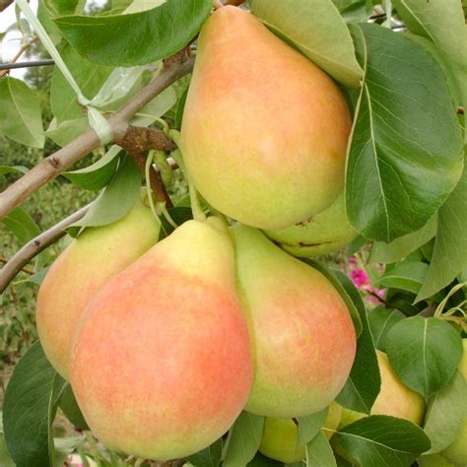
length of the pear stem at [185, 173]: 4 cm
the thin stem at [149, 184] size along longest axis: 3 cm
object width the green leaf at [399, 138]: 5 cm
range to the pear stem at [185, 173]: 54 cm
range to the green leaf at [399, 138]: 48 cm
